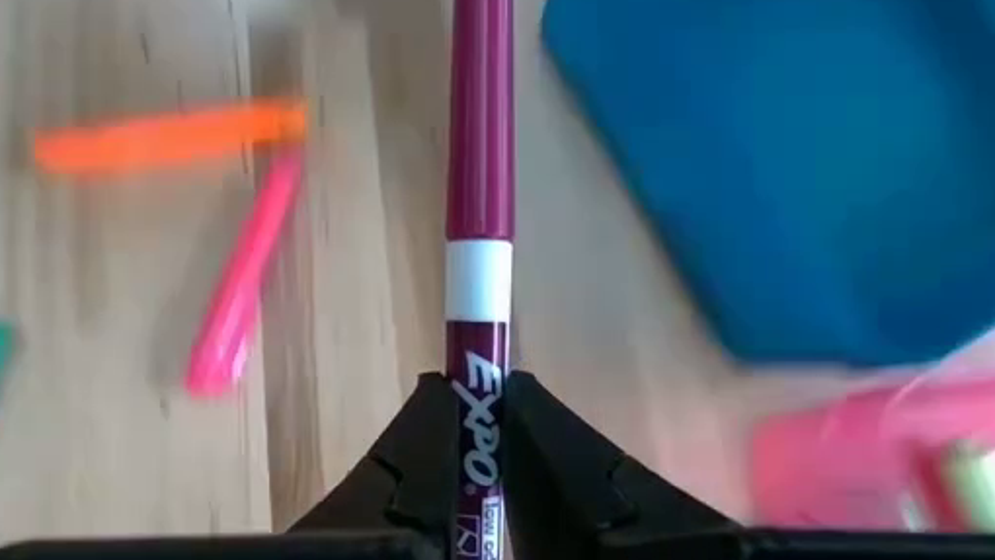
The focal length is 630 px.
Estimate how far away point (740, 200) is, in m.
0.203
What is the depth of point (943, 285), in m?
0.229
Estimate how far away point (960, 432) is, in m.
0.243
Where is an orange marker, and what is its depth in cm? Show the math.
Position in the image: (166, 135)
Opposite edges: (34, 156), (305, 122)
Size in the image = sqrt((305 - 34)^2 + (156 - 122)^2) = 273 px
Actual size: about 8.9 cm
Distance from the camera = focal length * actual size / size in the image = 630 * 8.9 / 273 = 20.5 cm
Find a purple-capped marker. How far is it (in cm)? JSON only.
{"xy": [482, 157], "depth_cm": 10.0}
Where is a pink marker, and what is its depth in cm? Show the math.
Position in the image: (238, 291)
Opposite edges: (206, 397), (283, 149)
Size in the image = sqrt((283 - 206)^2 + (397 - 149)^2) = 260 px
Actual size: about 8.8 cm
Distance from the camera = focal length * actual size / size in the image = 630 * 8.8 / 260 = 21.3 cm
